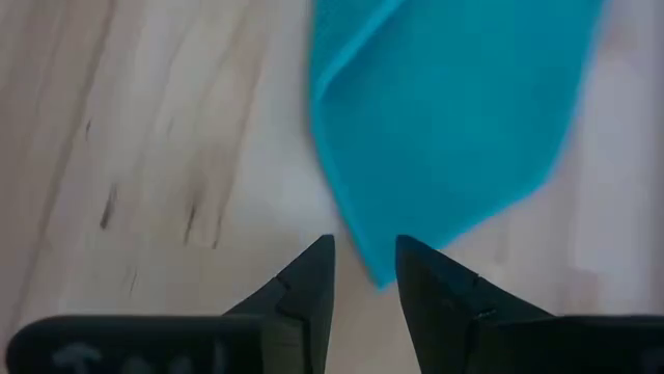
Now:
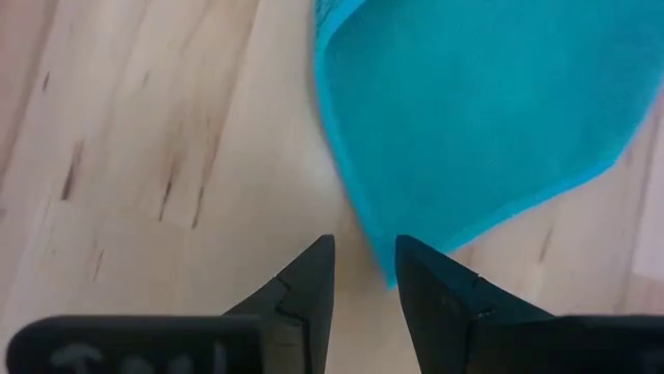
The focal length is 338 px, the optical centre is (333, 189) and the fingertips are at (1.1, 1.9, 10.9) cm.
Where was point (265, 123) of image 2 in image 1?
[270, 161]
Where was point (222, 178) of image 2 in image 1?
[237, 206]
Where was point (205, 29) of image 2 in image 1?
[220, 84]
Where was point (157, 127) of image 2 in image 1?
[181, 166]
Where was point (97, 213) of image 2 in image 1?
[131, 239]
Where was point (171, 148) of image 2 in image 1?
[193, 183]
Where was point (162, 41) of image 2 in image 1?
[184, 94]
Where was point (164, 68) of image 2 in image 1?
[185, 118]
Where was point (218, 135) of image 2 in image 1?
[232, 173]
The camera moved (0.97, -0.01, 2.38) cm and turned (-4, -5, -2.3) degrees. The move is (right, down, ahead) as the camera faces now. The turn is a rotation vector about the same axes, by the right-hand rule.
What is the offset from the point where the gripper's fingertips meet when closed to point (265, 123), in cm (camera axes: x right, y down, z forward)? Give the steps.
Match in image 1: (270, 161)
Lens distortion: small
Corrected for the turn = (270, 161) rotated by (4, 5, 2.3) degrees = (301, 136)
Shift in x = 301 - 265 = 36 px
Pixels from centre = 301 - 333 = -32 px
Depth = (focal length × move right - pixels from centre × move ahead) / shift = (338 × 0.97 - (-32) × 2.38) / 36 = (327.86 - (-76.16)) / 36 = 404.02 / 36 = 11.2 cm
Right of the camera = (x - centre x) × depth / focal length = (265 - 333) × 11.2 / 338 = -2.3 cm
Down from the camera = (y - centre y) × depth / focal length = (123 - 189) × 11.2 / 338 = -2.2 cm
Offset = (right, down, depth) - fingertips = (-2.3, -2.2, 11.2) - (1.1, 1.9, 10.9) = (-3.4, -4.1, 0.3) cm
Between the fingers? no
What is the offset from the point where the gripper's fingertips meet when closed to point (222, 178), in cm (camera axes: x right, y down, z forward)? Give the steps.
Match in image 1: (237, 206)
Lens distortion: small
Corrected for the turn = (237, 206) rotated by (4, 5, 2.3) degrees = (268, 179)
Shift in x = 268 - 222 = 46 px
Pixels from centre = 268 - 333 = -65 px
Depth = (focal length × move right - pixels from centre × move ahead) / shift = (338 × 0.97 - (-65) × 2.38) / 46 = (327.86 - (-154.7)) / 46 = 482.56 / 46 = 10.5 cm
Right of the camera = (x - centre x) × depth / focal length = (222 - 333) × 10.5 / 338 = -3.4 cm
Down from the camera = (y - centre y) × depth / focal length = (178 - 189) × 10.5 / 338 = -0.3 cm
Offset = (right, down, depth) - fingertips = (-3.4, -0.3, 10.5) - (1.1, 1.9, 10.9) = (-4.5, -2.2, -0.4) cm
Between the fingers? no
